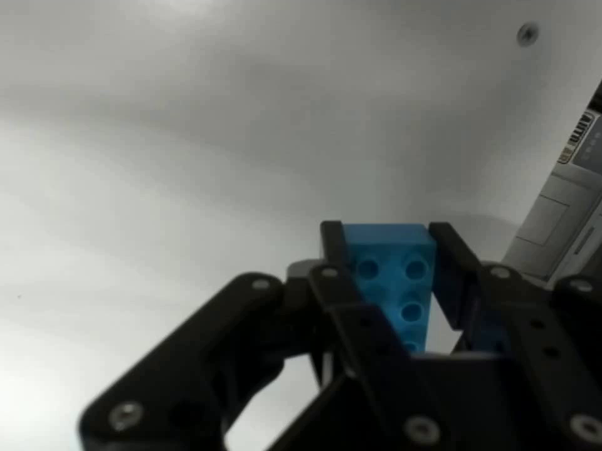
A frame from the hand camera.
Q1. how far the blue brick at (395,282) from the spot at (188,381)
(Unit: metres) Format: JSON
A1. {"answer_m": 0.089}

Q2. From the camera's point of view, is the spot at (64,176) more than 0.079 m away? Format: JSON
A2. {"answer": true}

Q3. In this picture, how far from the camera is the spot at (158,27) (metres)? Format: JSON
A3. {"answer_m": 0.165}

